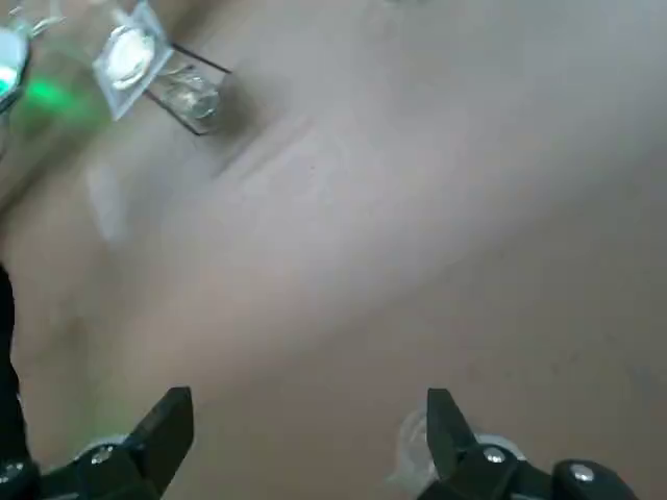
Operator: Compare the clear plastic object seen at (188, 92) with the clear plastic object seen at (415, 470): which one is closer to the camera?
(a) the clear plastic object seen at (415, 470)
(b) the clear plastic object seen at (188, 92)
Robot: (a)
